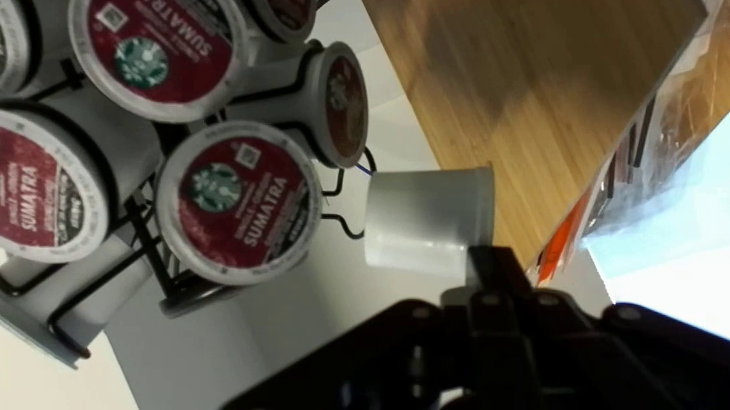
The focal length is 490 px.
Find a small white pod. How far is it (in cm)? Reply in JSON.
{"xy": [426, 218], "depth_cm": 17.7}
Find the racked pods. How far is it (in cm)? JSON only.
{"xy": [239, 201], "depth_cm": 15.1}
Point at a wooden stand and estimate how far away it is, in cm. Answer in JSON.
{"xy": [504, 71], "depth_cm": 26.3}
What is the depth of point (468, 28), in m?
0.272
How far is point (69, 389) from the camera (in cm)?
46.6
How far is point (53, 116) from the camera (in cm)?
14.3
